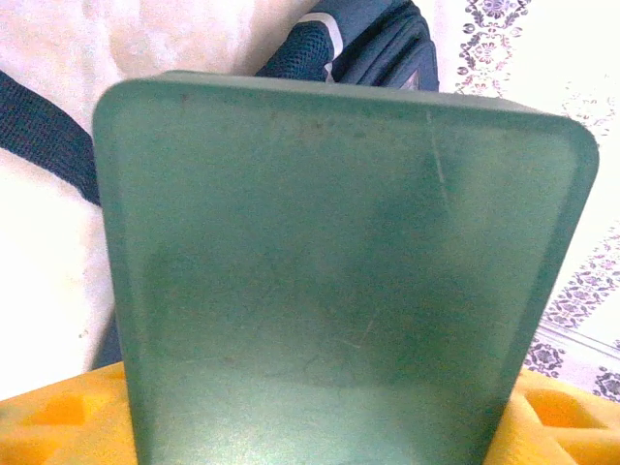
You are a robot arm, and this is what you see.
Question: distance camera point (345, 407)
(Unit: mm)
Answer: approximately 66 mm

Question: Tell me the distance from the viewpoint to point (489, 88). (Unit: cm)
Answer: approximately 52.7 cm

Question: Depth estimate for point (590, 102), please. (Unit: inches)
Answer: approximately 18.6 in

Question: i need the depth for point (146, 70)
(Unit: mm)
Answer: approximately 187 mm

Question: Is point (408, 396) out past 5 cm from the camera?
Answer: yes

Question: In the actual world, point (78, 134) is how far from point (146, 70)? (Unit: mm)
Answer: approximately 50 mm

